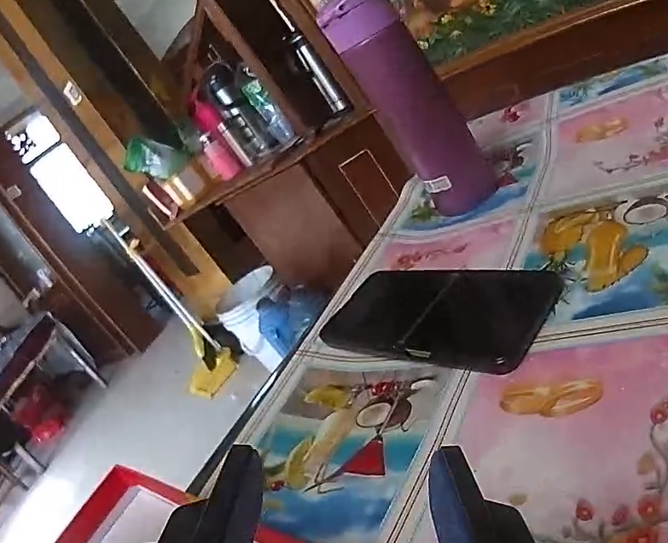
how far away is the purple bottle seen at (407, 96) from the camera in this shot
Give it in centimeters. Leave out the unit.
42.1
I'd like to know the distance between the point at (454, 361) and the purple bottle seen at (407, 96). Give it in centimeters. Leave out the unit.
23.8
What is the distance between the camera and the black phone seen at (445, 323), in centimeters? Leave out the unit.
31.4
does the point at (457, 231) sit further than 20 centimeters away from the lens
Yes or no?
yes
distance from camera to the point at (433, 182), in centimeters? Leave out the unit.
45.5
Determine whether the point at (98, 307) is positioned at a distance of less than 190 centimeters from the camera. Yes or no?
no
